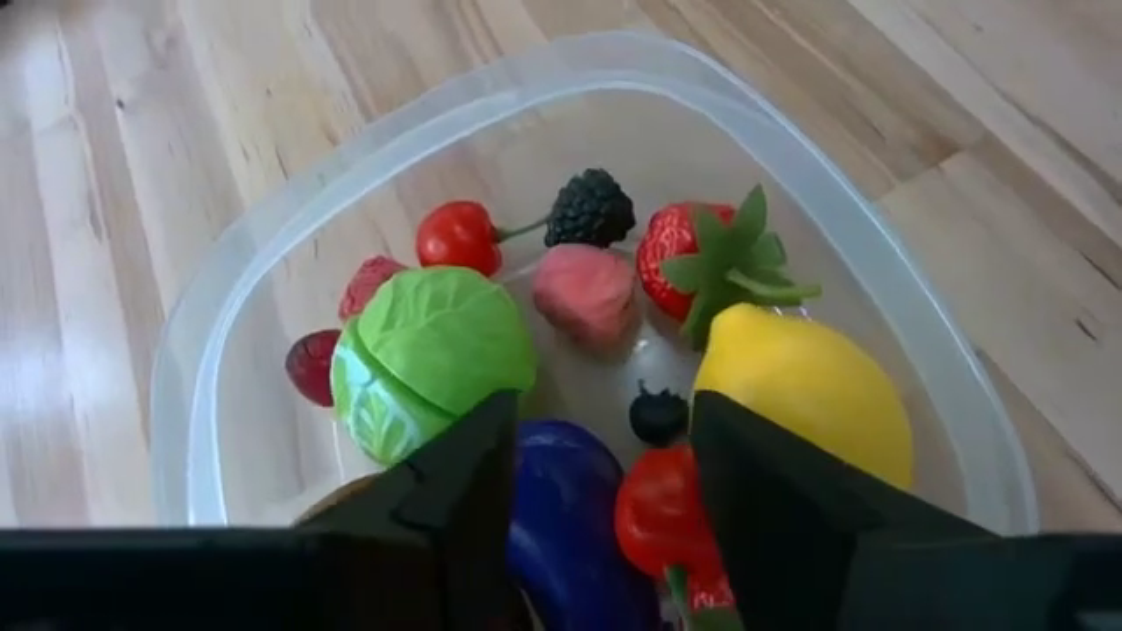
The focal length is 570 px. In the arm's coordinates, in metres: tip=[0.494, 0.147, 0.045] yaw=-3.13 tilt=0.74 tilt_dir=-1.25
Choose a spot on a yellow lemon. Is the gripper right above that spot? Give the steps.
Yellow lemon: at (805, 395)
Going straight down, the gripper lands at: (646, 446)
Error right in the image: about 0.036 m
Error up in the image: about 0.005 m
Image right, in the arm's axes = (cos(yaw), sin(yaw)) = (cos(-3.13), sin(-3.13)) = (-1.000, -0.012)
Image up, in the arm's axes = (-sin(yaw), cos(yaw)) = (0.012, -1.000)
Move = error right * image right + error up * image up = 0.036 * (-1.000, -0.012) + 0.005 * (0.012, -1.000) = (-0.036, -0.005) m
New position = tip + move = (0.494, 0.147) + (-0.036, -0.005) = (0.458, 0.142) m
Distance to move = sqrt((-0.036)^2 + (-0.005)^2) = 0.036 m
Lined up (within 0.02 m)? 0.036 >= 0.02, so no
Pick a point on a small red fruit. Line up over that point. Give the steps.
Small red fruit: at (661, 509)
Going straight down, the gripper lands at: (646, 446)
Error right in the image: about 0.007 m
Error up in the image: about -0.016 m
Image right, in the arm's axes = (cos(yaw), sin(yaw)) = (cos(-3.13), sin(-3.13)) = (-1.000, -0.012)
Image up, in the arm's axes = (-sin(yaw), cos(yaw)) = (0.012, -1.000)
Move = error right * image right + error up * image up = 0.007 * (-1.000, -0.012) + (-0.016) * (0.012, -1.000) = (-0.007, 0.016) m
New position = tip + move = (0.494, 0.147) + (-0.007, 0.016) = (0.487, 0.163) m
Distance to move = sqrt((-0.007)^2 + 0.016^2) = 0.017 m
Already lined up (within 0.02 m)? 0.017 < 0.02, so yes
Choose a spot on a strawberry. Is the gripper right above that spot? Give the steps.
Strawberry: at (689, 260)
Going straight down, the gripper lands at: (646, 446)
Error right in the image: about 0.015 m
Error up in the image: about 0.038 m
Image right, in the arm's axes = (cos(yaw), sin(yaw)) = (cos(-3.13), sin(-3.13)) = (-1.000, -0.012)
Image up, in the arm's axes = (-sin(yaw), cos(yaw)) = (0.012, -1.000)
Move = error right * image right + error up * image up = 0.015 * (-1.000, -0.012) + 0.038 * (0.012, -1.000) = (-0.015, -0.038) m
New position = tip + move = (0.494, 0.147) + (-0.015, -0.038) = (0.479, 0.109) m
Distance to move = sqrt((-0.015)^2 + (-0.038)^2) = 0.041 m
Lined up (within 0.02 m)? 0.041 >= 0.02, so no
